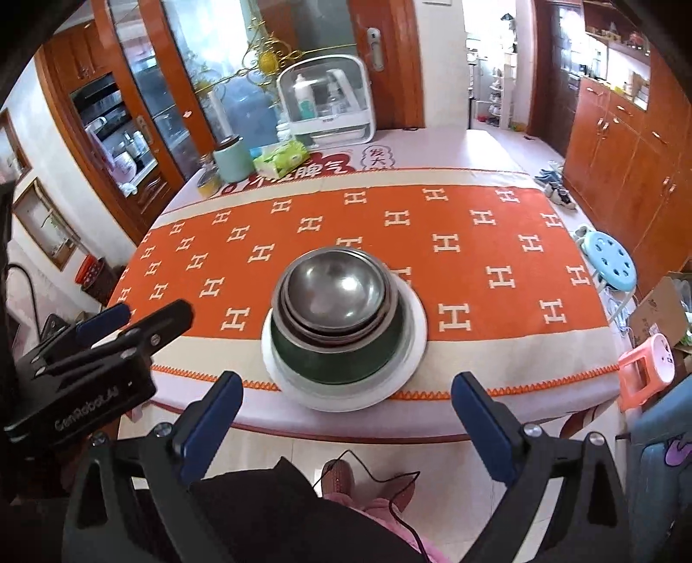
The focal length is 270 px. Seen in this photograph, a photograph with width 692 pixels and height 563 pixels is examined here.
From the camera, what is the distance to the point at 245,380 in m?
0.351

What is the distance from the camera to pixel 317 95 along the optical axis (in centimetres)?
60.8

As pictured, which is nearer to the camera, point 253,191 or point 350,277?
point 350,277

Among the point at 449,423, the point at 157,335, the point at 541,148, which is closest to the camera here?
the point at 157,335

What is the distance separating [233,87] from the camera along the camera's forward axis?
646 millimetres

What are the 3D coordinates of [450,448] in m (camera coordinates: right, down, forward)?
(0.399, 0.584, 0.850)

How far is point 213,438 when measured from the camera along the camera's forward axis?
84mm

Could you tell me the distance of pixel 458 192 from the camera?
1.666 ft

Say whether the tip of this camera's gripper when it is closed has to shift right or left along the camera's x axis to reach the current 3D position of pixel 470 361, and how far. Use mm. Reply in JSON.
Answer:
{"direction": "right", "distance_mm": 160}

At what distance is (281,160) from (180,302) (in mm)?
634

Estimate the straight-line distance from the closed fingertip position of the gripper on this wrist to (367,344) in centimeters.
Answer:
15.8

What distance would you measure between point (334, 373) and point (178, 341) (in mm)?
318

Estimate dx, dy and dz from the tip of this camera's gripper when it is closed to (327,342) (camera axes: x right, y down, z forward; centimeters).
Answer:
(-2.2, 1.1, 15.1)

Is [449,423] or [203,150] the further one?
[203,150]

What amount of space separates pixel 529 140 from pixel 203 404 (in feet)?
11.611

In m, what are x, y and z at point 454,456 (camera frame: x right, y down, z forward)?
(0.415, 0.610, 0.829)

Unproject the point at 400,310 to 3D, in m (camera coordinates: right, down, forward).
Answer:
(0.068, 0.016, 0.336)

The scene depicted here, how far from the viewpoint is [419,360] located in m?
0.311

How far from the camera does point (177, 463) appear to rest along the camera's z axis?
0.198ft

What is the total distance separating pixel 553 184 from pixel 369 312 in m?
2.221

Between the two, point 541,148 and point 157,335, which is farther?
point 541,148

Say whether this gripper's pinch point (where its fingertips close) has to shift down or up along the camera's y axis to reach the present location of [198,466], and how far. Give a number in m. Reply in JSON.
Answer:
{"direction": "down", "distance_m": 0.024}

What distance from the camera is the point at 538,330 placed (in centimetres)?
31.1

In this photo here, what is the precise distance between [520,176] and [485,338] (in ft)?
1.606

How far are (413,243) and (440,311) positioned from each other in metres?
0.142

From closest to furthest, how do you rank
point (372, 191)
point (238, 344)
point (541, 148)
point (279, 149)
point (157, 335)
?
point (157, 335) < point (238, 344) < point (372, 191) < point (279, 149) < point (541, 148)

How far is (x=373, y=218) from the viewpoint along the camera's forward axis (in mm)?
497
